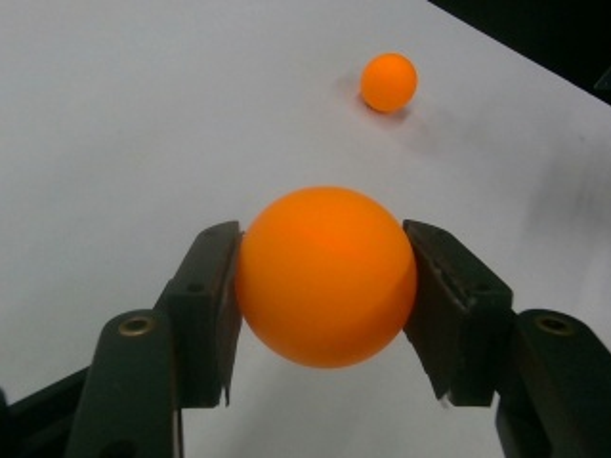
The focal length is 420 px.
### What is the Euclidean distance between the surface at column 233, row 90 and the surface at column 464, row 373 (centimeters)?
The 3D distance between the surface at column 233, row 90 and the surface at column 464, row 373 comes to 25.6 cm.

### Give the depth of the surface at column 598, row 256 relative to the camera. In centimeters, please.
The estimated depth of the surface at column 598, row 256 from the camera is 29.0 cm.

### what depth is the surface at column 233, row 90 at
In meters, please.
In camera coordinates, the surface at column 233, row 90 has a depth of 0.281 m.

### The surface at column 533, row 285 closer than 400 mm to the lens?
Yes.

